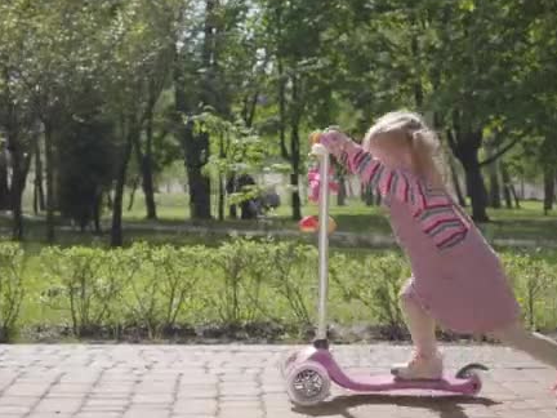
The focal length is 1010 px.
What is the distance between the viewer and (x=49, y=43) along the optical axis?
69.7 ft

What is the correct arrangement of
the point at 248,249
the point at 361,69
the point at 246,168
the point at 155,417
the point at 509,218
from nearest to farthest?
the point at 155,417
the point at 248,249
the point at 246,168
the point at 361,69
the point at 509,218

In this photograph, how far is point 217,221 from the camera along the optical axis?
1353 inches

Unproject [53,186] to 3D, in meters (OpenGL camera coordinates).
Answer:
(-5.84, 0.59, -26.33)

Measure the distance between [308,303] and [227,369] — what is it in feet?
7.82

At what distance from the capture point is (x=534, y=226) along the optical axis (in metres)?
30.2

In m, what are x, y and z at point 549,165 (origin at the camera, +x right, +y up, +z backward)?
(7.41, 1.18, -27.56)

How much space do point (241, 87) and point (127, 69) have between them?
43.1 feet

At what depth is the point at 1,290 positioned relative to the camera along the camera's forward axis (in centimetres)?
857

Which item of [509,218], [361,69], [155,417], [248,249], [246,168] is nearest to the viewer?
[155,417]

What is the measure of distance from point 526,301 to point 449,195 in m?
3.39

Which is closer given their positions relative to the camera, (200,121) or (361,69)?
(200,121)

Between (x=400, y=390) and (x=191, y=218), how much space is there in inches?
1272

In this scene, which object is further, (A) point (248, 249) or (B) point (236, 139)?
(B) point (236, 139)

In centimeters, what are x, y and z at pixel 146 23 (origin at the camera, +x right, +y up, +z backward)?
(-289, 405, -2215)

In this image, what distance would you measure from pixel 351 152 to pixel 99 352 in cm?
282

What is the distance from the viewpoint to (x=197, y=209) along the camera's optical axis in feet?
120

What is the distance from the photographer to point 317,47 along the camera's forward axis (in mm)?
33021

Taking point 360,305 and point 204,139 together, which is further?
point 204,139

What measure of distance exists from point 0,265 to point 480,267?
15.5ft

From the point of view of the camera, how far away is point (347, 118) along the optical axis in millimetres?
31279

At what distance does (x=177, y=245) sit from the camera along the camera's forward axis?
67.0 feet

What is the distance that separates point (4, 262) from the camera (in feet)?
27.9
